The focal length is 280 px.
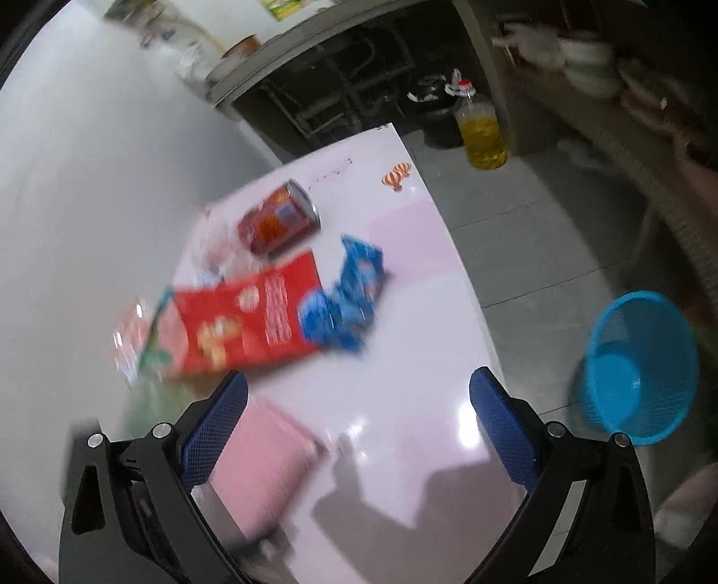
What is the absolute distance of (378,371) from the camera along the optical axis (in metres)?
0.20

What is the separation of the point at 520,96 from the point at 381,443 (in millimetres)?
1040

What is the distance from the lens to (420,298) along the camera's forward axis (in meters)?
0.21

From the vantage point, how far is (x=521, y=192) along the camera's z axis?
75.0 cm

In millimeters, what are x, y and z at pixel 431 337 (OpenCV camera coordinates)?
(53, 28, 188)

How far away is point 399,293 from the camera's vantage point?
22.0cm

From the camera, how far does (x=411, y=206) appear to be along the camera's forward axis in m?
0.26

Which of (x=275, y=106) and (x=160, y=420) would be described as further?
(x=275, y=106)

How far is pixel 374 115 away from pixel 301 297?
4.403 feet

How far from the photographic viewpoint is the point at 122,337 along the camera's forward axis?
0.33 metres

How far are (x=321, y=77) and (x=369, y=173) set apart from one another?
1.26 m

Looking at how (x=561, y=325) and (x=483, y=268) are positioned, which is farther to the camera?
(x=483, y=268)

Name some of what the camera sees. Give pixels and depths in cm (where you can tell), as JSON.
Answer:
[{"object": "blue basket", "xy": [642, 373]}, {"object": "sponge pack", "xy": [265, 467], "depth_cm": 16.3}, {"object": "can", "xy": [278, 220], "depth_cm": 29.9}, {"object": "snack bag", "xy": [242, 324], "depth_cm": 26.2}, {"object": "blue wrapper", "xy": [346, 301], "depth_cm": 21.1}]

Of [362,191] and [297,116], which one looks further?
[297,116]

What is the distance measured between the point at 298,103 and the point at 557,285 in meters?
1.52

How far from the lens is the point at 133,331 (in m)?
0.33

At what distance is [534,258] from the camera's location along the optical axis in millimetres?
635

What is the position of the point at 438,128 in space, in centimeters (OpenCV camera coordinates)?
(34.1, -70.1, 95.3)
